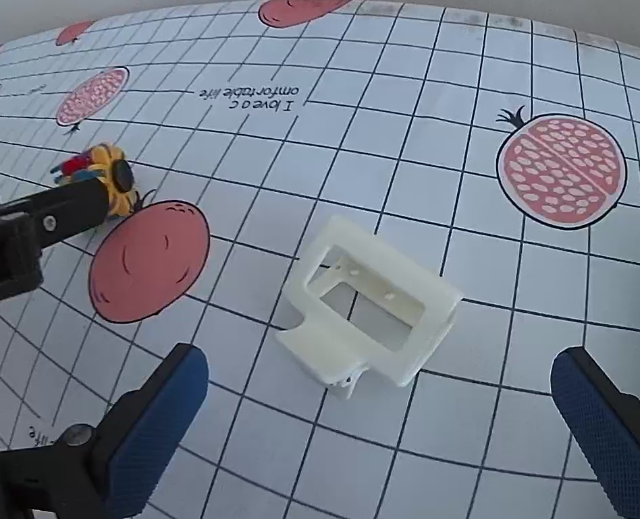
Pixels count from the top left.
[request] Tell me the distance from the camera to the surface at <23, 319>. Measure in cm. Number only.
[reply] 17.3
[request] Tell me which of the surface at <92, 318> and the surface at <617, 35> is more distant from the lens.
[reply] surface at <617, 35>
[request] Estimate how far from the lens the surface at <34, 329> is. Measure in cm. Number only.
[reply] 16.9
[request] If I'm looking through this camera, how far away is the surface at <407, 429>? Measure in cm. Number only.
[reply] 12.0
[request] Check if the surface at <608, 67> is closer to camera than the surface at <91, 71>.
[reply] Yep
